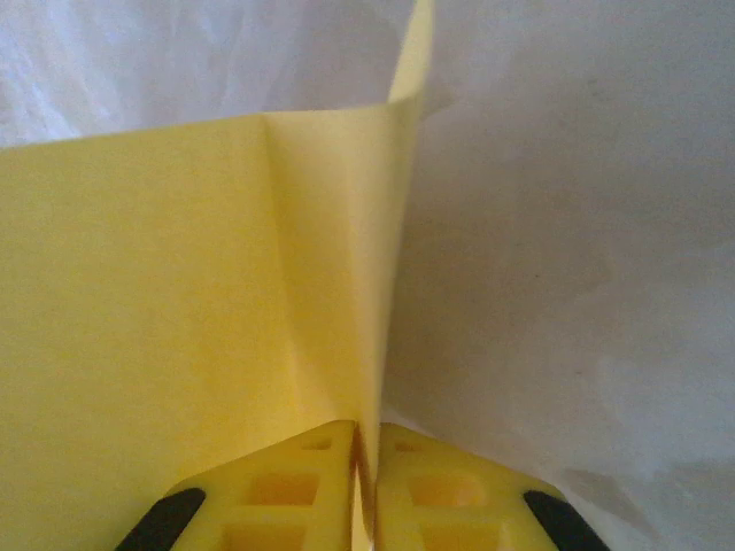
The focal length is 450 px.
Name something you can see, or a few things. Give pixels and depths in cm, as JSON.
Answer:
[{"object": "yellow paper", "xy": [172, 287], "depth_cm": 9.7}]

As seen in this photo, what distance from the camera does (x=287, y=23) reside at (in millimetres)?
85

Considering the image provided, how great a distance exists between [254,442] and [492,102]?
9.8cm

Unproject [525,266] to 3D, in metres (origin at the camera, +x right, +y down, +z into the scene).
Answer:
(0.026, -0.002, 0.070)

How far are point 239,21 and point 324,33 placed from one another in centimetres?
2.5

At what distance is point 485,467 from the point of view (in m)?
0.071

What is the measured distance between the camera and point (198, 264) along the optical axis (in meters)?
0.099

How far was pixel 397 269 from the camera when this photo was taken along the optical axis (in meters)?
0.089

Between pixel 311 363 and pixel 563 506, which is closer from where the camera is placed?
pixel 563 506

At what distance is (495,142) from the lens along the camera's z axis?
6.7 cm

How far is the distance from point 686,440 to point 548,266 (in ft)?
0.101

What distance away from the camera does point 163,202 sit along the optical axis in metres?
0.093

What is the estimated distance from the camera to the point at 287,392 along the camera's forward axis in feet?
0.393

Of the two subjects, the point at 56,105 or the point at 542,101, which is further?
the point at 56,105

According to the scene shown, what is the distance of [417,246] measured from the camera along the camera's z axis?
83mm

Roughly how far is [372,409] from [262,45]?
8.2 centimetres

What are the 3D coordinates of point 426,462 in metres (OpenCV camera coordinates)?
(0.011, 0.029, 0.072)

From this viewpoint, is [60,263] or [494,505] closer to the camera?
[494,505]
